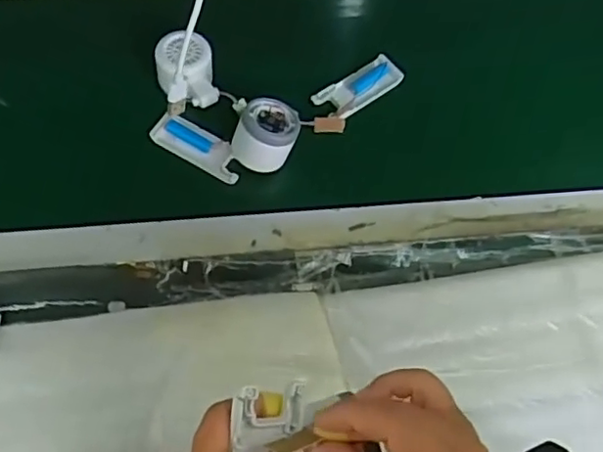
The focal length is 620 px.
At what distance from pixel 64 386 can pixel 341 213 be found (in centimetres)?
30.4

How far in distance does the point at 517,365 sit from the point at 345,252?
0.615 feet

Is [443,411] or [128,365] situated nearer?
[443,411]

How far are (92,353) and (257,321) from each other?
0.150m

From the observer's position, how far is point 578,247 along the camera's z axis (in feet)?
2.057

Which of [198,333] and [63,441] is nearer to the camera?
[63,441]

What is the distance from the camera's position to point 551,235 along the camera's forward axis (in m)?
0.632

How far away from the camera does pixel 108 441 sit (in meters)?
0.507

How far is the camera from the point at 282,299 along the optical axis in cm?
57.5

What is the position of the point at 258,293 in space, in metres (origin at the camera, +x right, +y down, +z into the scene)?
(-0.040, 0.063, 0.579)

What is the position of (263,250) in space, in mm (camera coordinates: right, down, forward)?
(-37, 24, 601)

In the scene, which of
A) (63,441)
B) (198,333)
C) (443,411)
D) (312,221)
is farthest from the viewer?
(312,221)

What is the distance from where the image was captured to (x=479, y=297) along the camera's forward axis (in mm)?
600

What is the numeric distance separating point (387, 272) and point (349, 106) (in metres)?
0.191

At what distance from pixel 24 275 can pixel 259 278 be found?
0.723 ft

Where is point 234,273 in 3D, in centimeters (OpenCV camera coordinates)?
(-6.4, 4.5, 58.4)

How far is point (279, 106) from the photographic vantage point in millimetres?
614

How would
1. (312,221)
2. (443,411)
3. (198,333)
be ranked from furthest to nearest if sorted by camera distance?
(312,221)
(198,333)
(443,411)

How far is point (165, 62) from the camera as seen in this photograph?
2.058ft

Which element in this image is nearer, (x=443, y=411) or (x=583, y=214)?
(x=443, y=411)

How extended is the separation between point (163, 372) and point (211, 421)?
230mm

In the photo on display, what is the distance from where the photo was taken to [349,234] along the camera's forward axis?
61.4cm

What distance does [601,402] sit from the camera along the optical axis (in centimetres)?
56.7
